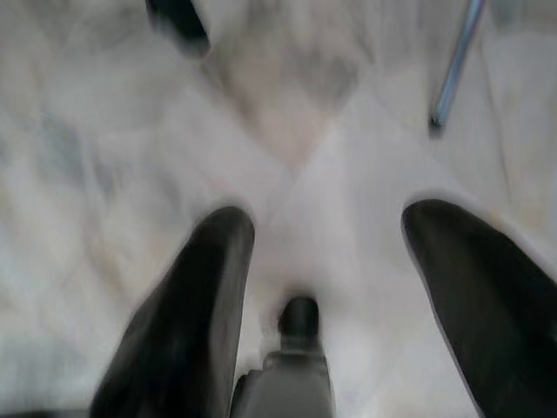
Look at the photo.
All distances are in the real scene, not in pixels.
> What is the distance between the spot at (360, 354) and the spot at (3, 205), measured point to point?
0.817 metres
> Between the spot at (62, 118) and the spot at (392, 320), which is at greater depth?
The spot at (62, 118)
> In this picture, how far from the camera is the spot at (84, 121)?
0.819 metres
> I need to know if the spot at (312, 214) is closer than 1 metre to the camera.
Yes
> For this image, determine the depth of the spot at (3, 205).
0.777 metres
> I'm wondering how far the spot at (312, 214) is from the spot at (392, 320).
0.233 metres
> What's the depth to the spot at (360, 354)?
0.610 metres
